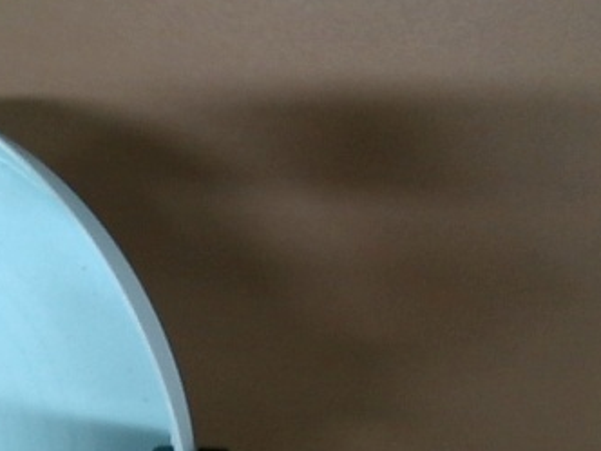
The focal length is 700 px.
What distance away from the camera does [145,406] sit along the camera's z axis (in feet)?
0.558

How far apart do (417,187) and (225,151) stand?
62mm

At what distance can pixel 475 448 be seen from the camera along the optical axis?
246mm

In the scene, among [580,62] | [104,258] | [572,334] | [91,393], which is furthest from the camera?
[572,334]

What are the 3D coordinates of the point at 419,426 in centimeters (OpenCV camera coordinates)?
(4.1, 7.0, 24.5)

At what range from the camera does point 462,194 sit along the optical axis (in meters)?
0.223

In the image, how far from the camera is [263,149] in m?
0.223

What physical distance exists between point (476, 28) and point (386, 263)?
7.7cm

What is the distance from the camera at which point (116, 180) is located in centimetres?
22.9

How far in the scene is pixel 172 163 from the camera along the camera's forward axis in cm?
22.6

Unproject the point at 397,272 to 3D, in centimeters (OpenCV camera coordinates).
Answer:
(3.1, 1.5, 23.1)

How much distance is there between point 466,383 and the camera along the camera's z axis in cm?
23.9

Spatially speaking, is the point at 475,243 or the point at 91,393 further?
the point at 475,243

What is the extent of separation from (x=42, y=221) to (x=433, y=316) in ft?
0.423

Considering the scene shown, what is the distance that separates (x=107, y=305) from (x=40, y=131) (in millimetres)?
87

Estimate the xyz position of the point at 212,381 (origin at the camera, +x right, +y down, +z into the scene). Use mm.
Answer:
(-31, 55, 245)

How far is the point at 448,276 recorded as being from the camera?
230 millimetres

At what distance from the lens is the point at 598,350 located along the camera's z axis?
0.233 m

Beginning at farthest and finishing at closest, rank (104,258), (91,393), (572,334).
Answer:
(572,334), (91,393), (104,258)

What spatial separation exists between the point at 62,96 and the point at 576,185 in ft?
0.537

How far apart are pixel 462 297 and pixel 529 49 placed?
7.9 cm

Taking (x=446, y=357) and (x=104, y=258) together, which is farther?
(x=446, y=357)
